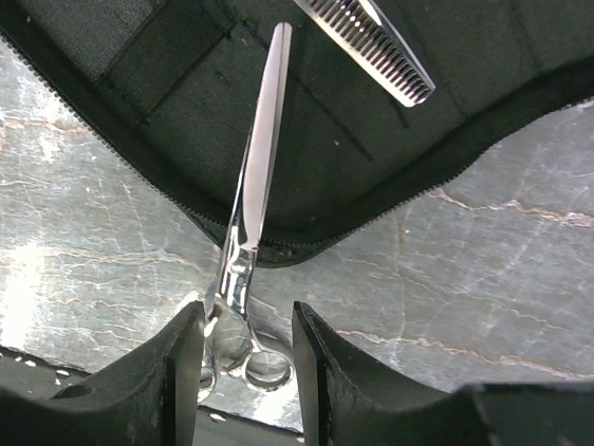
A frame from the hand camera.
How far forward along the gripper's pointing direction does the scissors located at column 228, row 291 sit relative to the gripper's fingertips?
0.006 meters
